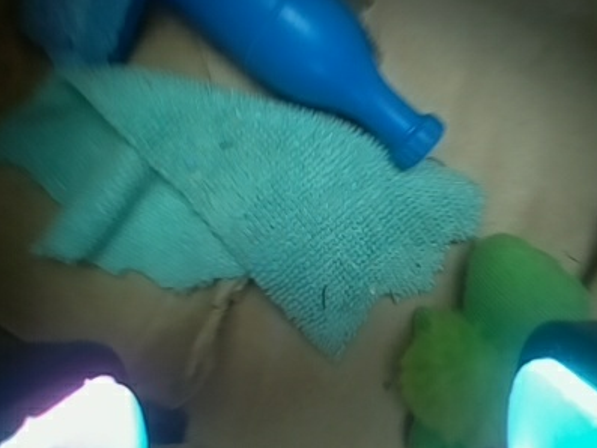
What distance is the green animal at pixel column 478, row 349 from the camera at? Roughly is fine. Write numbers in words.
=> one hundred thirty-nine millimetres
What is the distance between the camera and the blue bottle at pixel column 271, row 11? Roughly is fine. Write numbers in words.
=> one hundred thirty-eight millimetres
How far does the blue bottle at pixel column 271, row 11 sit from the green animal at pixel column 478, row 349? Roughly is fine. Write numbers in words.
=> one hundred twelve millimetres
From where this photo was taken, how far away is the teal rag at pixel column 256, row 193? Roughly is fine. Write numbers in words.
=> one hundred fifty-one millimetres
